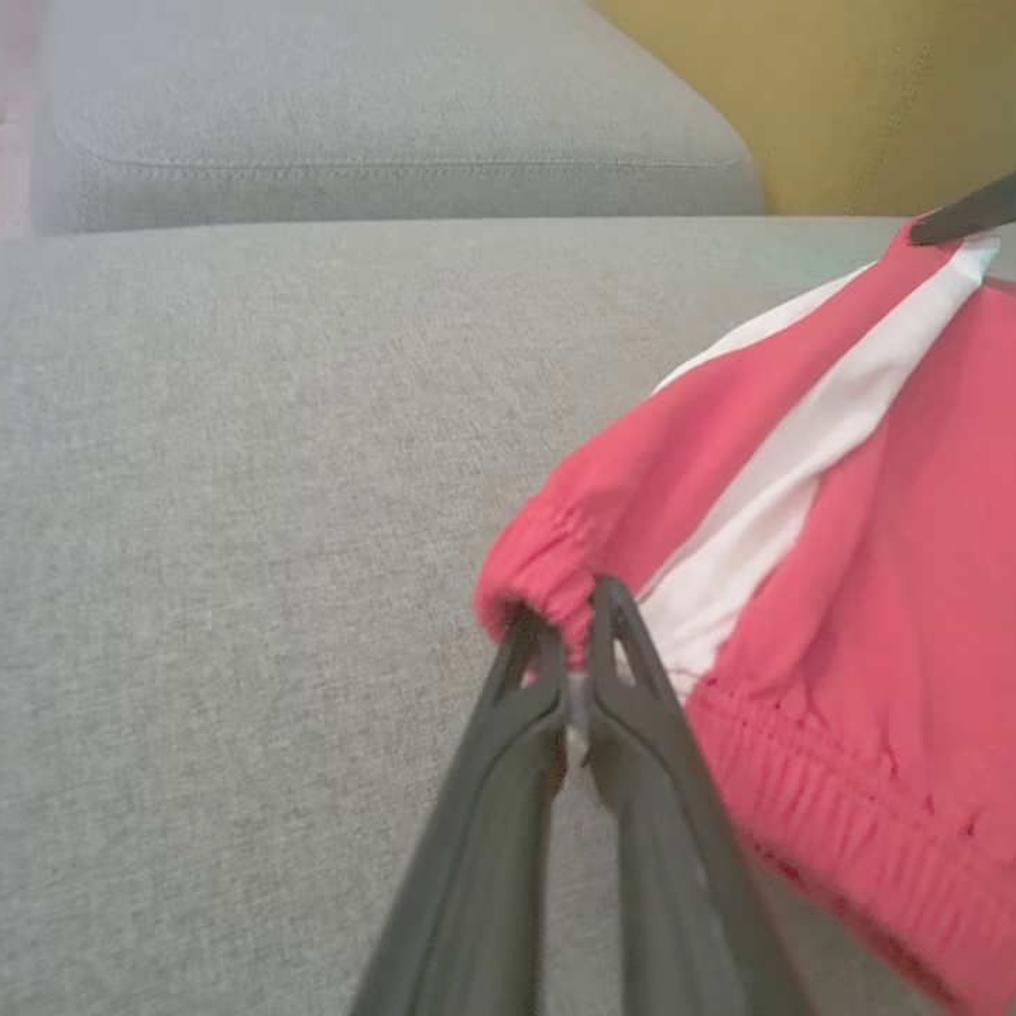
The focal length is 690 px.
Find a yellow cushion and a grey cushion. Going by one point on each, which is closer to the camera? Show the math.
Yellow cushion: at (895, 100), depth ≈ 55.5 cm
Grey cushion: at (237, 110), depth ≈ 43.2 cm
Depths: 43.2 < 55.5
Closer: grey cushion
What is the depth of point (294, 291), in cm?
27.0
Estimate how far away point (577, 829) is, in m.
0.15
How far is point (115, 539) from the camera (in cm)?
18.0
